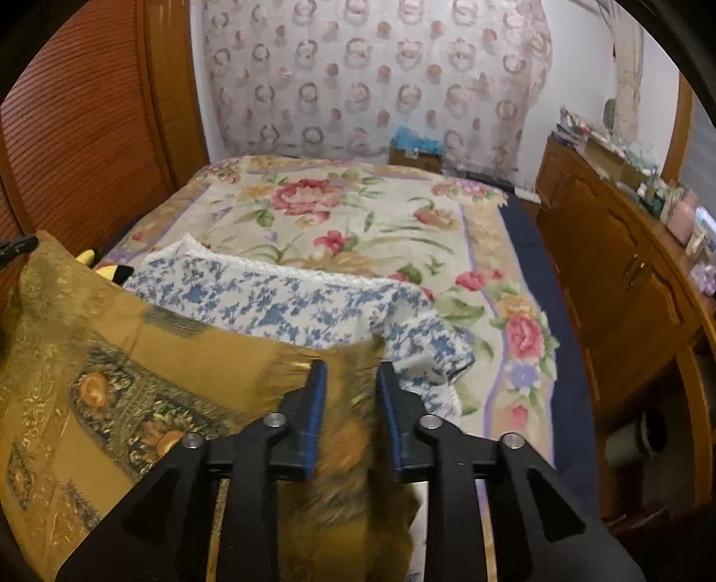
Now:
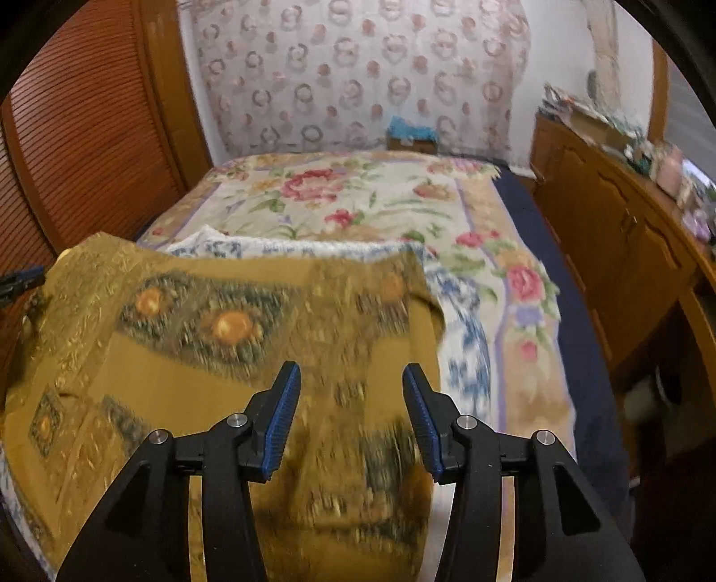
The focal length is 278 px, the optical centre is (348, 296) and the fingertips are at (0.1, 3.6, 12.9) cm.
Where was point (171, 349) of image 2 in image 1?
[118, 458]
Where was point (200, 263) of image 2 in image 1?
[148, 337]
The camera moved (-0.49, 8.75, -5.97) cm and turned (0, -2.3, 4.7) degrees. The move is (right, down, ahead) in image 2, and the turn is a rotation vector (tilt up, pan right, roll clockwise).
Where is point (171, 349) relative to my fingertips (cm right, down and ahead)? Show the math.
Match in image 1: (118, 458)
Lens distortion: too large to triangulate
Estimated depth ≈ 19.8 cm
Right of the camera ≈ -15.1 cm
Down from the camera ≈ 4.5 cm
From the fingertips = (right, down, depth) - fingertips = (-15.1, 4.5, 19.8) - (0.1, 3.6, 12.9) = (-15.2, 0.9, 6.9) cm
Would the fingertips close on that exact spot? no
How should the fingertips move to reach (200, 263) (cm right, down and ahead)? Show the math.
Match in image 1: (148, 337)
Lens distortion: too large to triangulate
Estimated depth ≈ 26.5 cm
Right of the camera ≈ -15.9 cm
Down from the camera ≈ -3.5 cm
From the fingertips = (right, down, depth) - fingertips = (-15.9, -3.5, 26.5) - (0.1, 3.6, 12.9) = (-16.0, -7.1, 13.6) cm
Would the fingertips close on that exact spot? no
